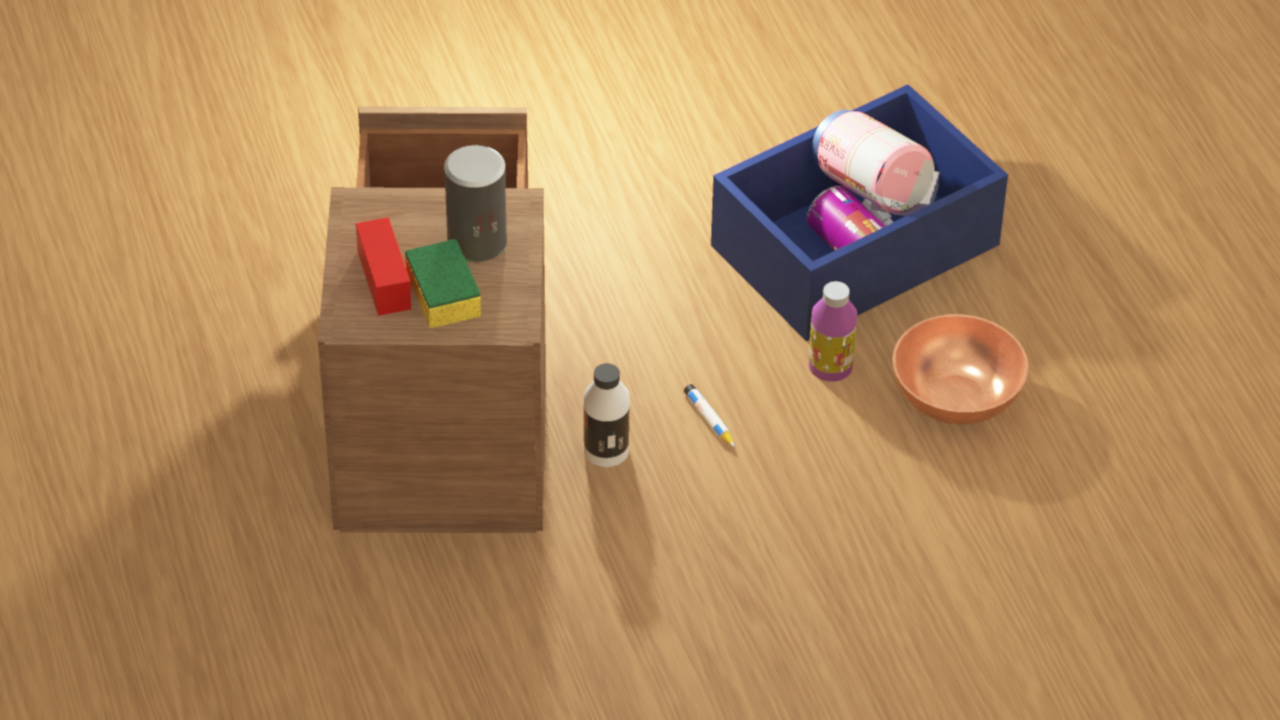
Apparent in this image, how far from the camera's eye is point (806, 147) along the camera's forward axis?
165.15 inches

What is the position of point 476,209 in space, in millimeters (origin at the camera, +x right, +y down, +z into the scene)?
(-178, -164, 3695)

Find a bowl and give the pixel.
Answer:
(959, 368)

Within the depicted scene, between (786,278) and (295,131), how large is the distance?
70.4 centimetres

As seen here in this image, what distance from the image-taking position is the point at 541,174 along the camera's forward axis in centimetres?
431.1

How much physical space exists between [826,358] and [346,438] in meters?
0.614

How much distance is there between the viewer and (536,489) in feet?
12.618

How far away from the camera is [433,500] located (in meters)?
3.854

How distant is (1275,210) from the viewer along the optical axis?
4.280 m

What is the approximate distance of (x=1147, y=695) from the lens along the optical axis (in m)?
3.742

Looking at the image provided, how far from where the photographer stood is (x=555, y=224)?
424.8 centimetres

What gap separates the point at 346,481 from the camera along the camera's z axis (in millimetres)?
3830

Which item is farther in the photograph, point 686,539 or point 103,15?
point 103,15

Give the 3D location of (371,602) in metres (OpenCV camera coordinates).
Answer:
(-0.302, 0.273, 3.821)

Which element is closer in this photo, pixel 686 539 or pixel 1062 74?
pixel 686 539

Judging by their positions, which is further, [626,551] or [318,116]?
[318,116]

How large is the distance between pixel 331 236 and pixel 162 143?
2.083 feet

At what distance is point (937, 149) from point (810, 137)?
170mm

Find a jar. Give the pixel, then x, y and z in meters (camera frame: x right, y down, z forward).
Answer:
(873, 160), at (0.281, -0.240, 4.094)
